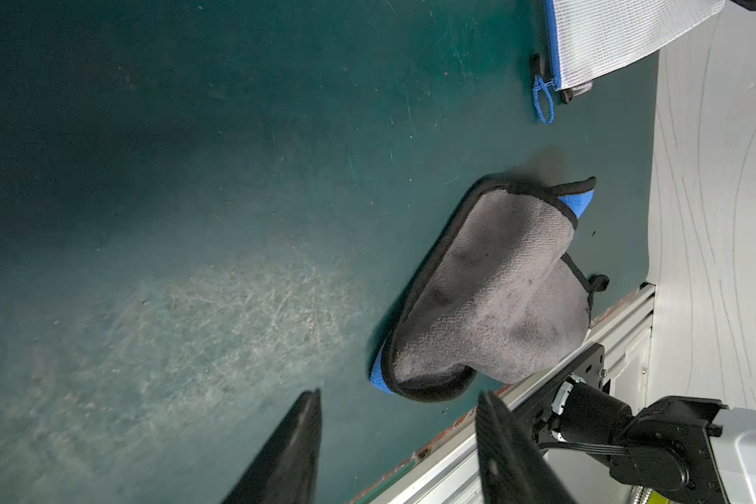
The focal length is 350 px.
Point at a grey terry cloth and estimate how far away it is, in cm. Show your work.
Pixel: (496, 314)
Opposite edges: (460, 392), (553, 187)
Span in pixels = sqrt((553 - 460)^2 + (392 - 187)^2) = 225 px
Actual span: about 17.0 cm
Distance = focal length * actual span / span in pixels = 350 * 17.0 / 225 = 26.4 cm
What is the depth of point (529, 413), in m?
0.35
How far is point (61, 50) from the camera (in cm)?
12.7
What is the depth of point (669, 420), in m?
0.30
